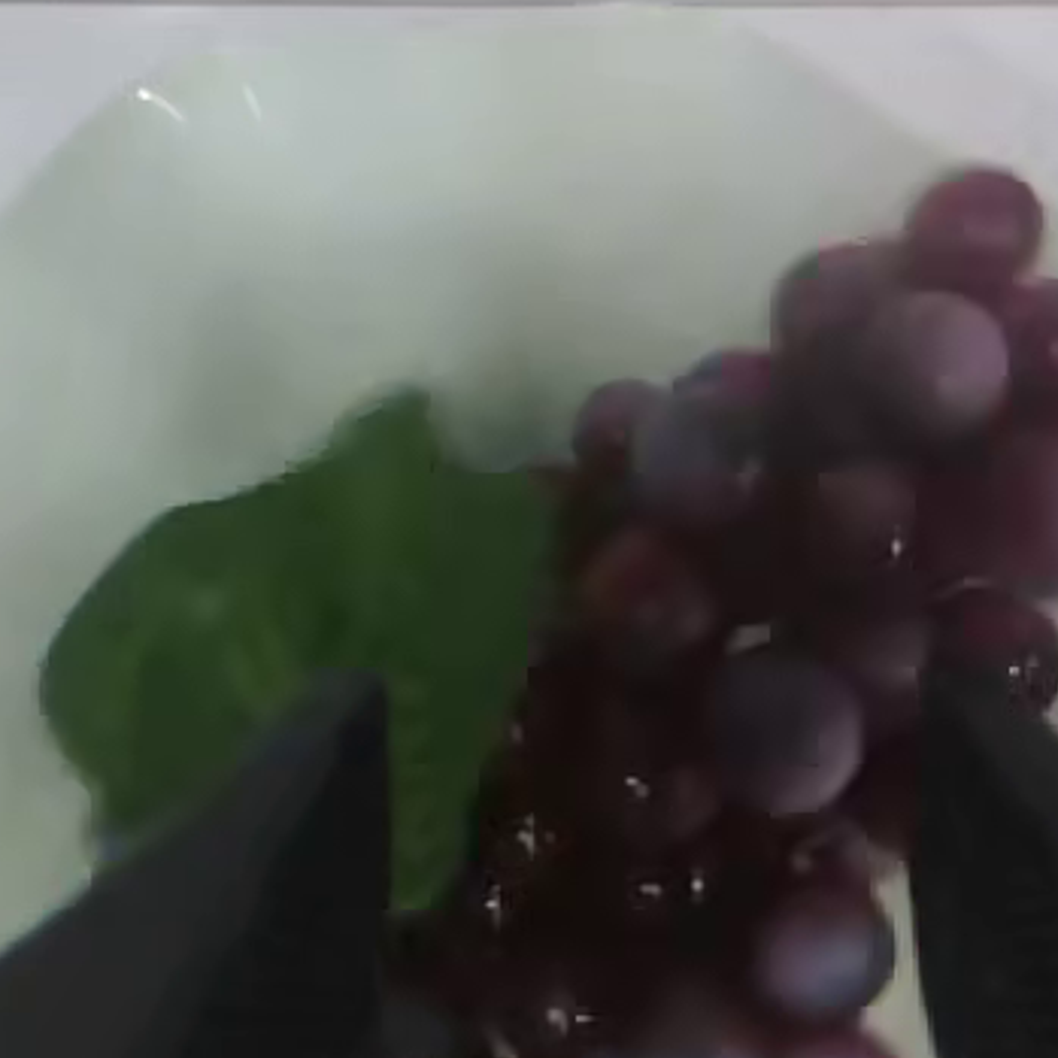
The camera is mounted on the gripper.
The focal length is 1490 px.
How wide must the gripper open to fit around the grape seen at (x=783, y=719)?
Answer:
1.8 cm
Depth-wise, the green leaf seen at (x=392, y=562) or the grape seen at (x=783, y=719): which comes first?
Answer:
the grape
Judging from the image, how far is the grape seen at (x=783, y=719) from the green leaf seen at (x=392, y=562)?
Answer:
6.0 cm
